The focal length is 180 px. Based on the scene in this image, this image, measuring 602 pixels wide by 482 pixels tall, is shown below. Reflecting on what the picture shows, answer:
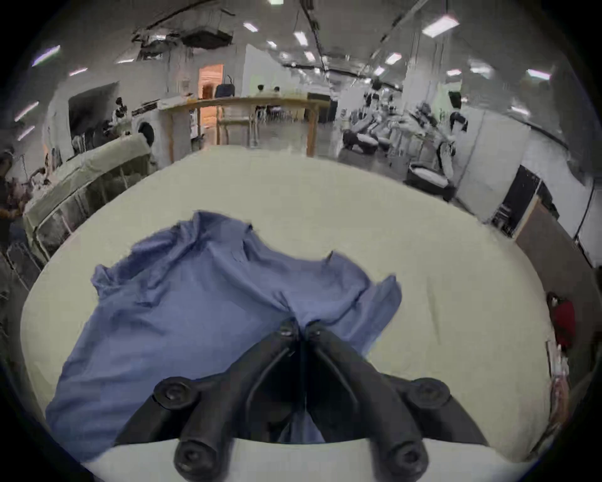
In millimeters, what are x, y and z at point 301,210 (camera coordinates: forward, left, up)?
(396, -1, 70)

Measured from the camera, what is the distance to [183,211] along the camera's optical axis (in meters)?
0.34

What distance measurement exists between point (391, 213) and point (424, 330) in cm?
33.8

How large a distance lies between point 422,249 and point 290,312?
1.144 ft

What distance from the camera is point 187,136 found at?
5.763ft

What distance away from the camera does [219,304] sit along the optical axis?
0.591ft

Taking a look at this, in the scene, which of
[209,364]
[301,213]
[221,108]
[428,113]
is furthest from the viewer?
[221,108]

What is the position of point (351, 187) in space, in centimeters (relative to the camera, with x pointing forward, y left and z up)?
(54.7, -16.4, 17.6)

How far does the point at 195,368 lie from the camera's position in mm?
142

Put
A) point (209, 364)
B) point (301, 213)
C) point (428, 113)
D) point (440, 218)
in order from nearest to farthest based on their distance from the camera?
point (209, 364) → point (301, 213) → point (440, 218) → point (428, 113)

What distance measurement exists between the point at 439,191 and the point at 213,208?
96.87 inches

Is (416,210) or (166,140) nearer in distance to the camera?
(416,210)

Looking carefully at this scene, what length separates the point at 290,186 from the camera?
48.5 cm

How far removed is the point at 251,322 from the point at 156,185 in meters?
0.56

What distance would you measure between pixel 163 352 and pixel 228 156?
2.354 feet

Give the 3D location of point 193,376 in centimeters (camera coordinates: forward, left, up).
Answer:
(13.4, 11.8, -14.7)

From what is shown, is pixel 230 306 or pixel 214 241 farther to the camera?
pixel 214 241

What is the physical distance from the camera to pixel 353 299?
0.19 m

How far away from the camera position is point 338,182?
56.3 centimetres

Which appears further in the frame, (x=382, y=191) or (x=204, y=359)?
(x=382, y=191)

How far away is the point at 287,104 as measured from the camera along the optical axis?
1.14 metres

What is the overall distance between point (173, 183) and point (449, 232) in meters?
0.89

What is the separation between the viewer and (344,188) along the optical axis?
1.751ft
